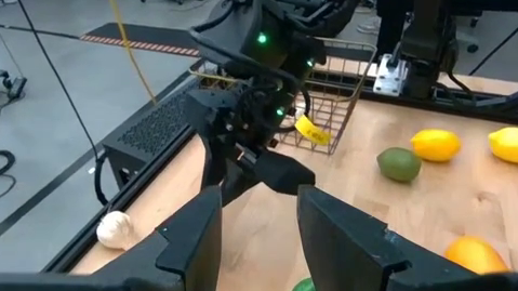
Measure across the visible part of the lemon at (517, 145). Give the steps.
Physical size ≈ 5.3 cm
Opposite edges: (517, 128), (517, 162)
Apparent size = 162 − 128 = 34 px
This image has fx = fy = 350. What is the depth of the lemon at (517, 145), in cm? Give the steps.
Distance from the camera = focal length × physical size ÷ apparent size = 350 × 5.3 ÷ 34 = 54.6 cm
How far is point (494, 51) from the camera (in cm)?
263.1
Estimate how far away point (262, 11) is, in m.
0.30
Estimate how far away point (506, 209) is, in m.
0.47
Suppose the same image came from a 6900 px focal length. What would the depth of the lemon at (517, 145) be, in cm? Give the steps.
Distance from the camera = focal length × physical size ÷ apparent size = 6900 × 5.3 ÷ 34 = 1075.6 cm
